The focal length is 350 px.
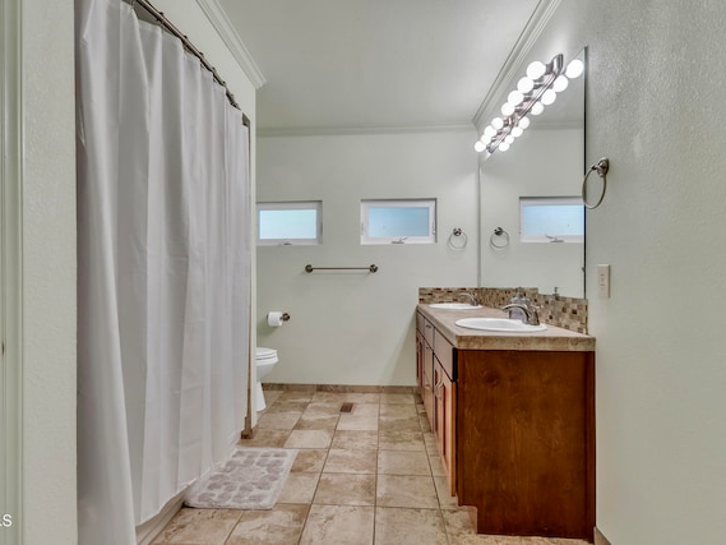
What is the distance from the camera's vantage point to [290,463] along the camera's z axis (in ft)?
6.32

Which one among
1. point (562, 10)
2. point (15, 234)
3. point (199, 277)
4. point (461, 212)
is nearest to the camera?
point (15, 234)

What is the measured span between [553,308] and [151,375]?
69.3 inches

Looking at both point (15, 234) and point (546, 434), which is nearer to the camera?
point (15, 234)

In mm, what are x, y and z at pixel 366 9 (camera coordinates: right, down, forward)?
(16, -1281, 1714)

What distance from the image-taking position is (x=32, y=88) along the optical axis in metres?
0.80

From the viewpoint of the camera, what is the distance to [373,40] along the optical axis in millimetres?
1946

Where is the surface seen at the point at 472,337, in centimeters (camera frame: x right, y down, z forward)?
(44, 26, 141)

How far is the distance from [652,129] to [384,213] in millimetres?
2162

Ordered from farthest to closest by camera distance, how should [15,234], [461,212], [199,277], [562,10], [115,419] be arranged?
[461,212] → [562,10] → [199,277] → [115,419] → [15,234]

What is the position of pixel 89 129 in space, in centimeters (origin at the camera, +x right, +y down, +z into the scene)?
(-74, -39, 93)

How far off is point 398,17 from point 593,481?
224 cm

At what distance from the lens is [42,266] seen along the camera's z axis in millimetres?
827

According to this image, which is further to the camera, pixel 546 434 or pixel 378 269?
pixel 378 269

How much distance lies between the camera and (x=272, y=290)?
3.12m

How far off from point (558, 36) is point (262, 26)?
1458mm

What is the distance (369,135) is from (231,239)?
1859mm

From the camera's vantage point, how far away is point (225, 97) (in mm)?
1632

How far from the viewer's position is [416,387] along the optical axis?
3.04 metres

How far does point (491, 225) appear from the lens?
275 cm

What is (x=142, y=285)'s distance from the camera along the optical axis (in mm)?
1094

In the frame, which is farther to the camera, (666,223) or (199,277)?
(199,277)

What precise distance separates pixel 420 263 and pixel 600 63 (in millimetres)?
1885
